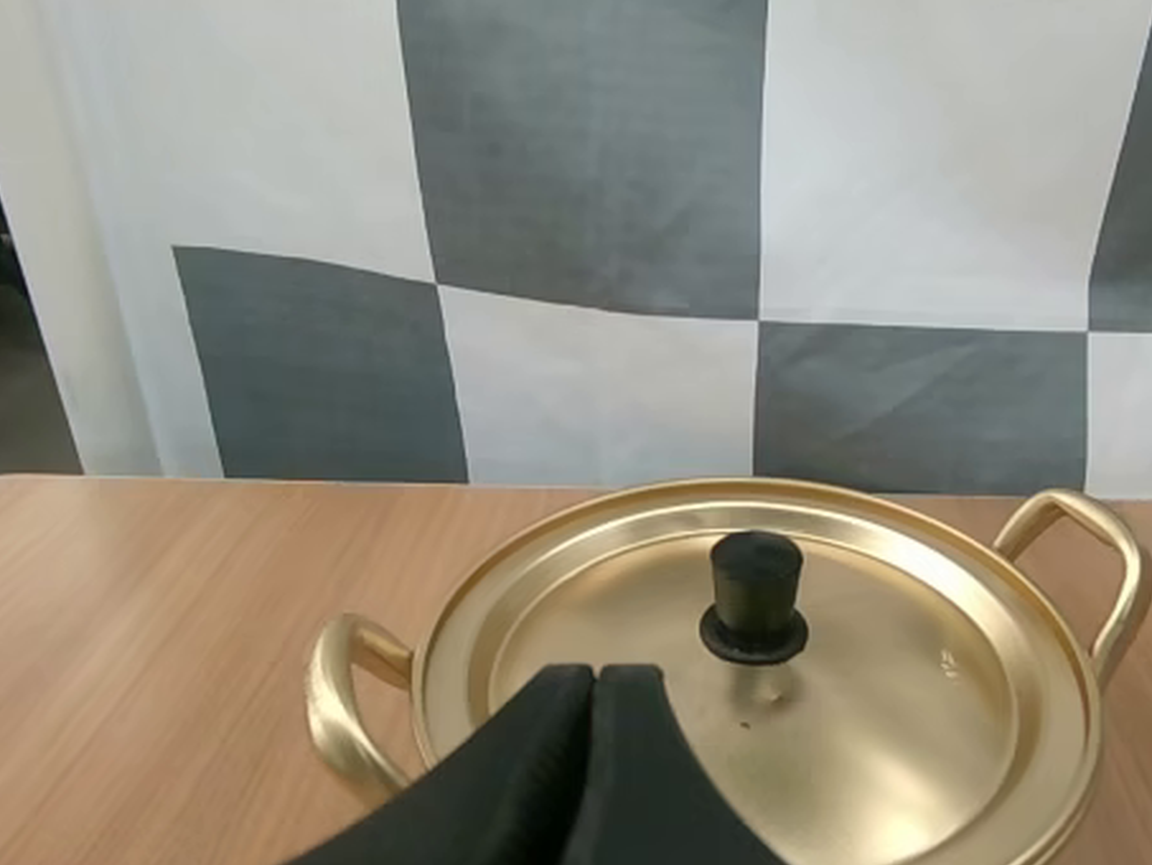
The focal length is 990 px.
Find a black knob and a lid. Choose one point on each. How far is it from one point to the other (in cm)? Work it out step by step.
Black knob: pixel (754, 624), depth ≈ 24.3 cm
Lid: pixel (883, 698), depth ≈ 24.1 cm
Gap across the image ≈ 3.6 cm
Depth gap = 24.3 − 24.1 = 0.2 cm
Total distance = √(gap across the image² + depth gap²) = √(3.6² + 0.2²) = 3.6 cm
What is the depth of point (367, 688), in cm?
34.1
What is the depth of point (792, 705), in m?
0.233
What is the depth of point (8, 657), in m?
0.353
